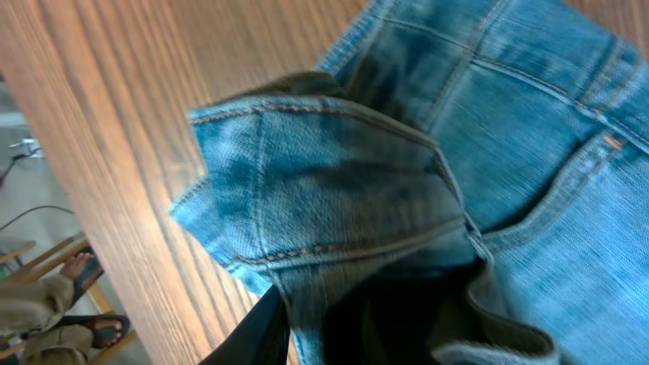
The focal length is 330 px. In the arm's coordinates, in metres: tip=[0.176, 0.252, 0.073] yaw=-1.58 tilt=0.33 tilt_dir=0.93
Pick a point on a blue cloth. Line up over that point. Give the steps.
Blue cloth: pixel (553, 113)
Spot straight below the gripper: (322, 299)
Offset right in the picture ≈ 0.075 m
Offset up in the picture ≈ 0.052 m
Picture right, in the arm's axes = (cos(yaw), sin(yaw)) = (cos(-1.58), sin(-1.58)) = (-0.009, -1.000)
Picture up, in the arm's axes = (-sin(yaw), cos(yaw)) = (1.000, -0.009)
Move = offset right · picture right + offset up · picture up = 0.075 · (-0.009, -1.000) + 0.052 · (1.000, -0.009) = (0.051, -0.075) m
New position = tip + move = (0.176, 0.252) + (0.051, -0.075) = (0.227, 0.177) m
Length of the move = √(0.051² + (-0.075)²) = 0.091 m
Lined up before the move (within 0.02 m)? 0.091 ≥ 0.02, so no
